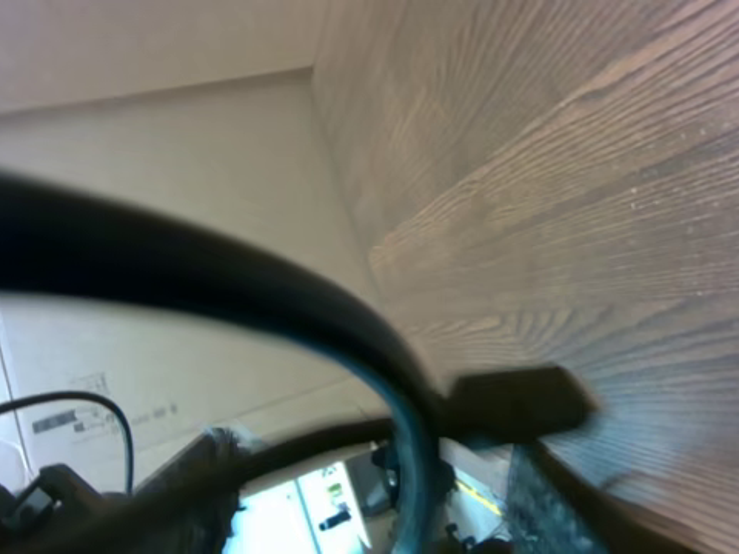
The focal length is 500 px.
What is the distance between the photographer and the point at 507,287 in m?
0.537

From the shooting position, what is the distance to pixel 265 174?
1016mm

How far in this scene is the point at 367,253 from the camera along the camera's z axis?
3.289ft

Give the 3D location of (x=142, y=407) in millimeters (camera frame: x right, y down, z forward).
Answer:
(-404, 231, 896)

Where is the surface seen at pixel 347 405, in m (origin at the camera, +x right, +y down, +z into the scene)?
(-0.043, 0.251, 0.982)

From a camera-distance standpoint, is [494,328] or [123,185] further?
[123,185]

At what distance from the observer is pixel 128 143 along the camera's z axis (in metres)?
0.961

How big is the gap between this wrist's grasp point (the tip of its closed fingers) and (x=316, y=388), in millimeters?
906

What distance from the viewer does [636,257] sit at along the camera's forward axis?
1.167 ft

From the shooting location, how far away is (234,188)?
999 millimetres

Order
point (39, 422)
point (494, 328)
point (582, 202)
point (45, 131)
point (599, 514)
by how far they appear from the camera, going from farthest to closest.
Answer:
point (45, 131)
point (39, 422)
point (494, 328)
point (582, 202)
point (599, 514)

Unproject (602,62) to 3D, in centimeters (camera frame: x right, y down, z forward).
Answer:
(15.9, -14.7, 33.4)

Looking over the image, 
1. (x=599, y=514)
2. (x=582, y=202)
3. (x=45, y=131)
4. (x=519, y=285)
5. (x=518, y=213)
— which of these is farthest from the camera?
(x=45, y=131)

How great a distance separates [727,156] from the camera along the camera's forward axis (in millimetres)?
273

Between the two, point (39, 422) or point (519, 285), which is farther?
point (39, 422)

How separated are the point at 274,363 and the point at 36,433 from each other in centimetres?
40.9

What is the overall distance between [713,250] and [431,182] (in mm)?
376

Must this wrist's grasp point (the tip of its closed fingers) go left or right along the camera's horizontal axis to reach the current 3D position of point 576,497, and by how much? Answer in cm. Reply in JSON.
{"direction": "right", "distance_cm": 2.6}

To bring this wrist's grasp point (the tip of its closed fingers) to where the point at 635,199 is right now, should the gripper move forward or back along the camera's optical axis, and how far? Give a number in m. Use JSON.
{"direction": "forward", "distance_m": 0.247}

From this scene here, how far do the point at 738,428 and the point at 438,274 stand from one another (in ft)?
1.395

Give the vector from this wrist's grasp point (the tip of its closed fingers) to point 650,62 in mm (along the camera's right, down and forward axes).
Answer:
(171, -167, 206)

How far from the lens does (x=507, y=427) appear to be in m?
0.109

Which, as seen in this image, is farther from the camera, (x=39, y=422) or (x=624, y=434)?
(x=39, y=422)

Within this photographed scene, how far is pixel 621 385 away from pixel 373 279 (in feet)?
2.117

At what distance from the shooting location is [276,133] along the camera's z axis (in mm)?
1030

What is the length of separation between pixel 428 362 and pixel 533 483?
30.75 inches
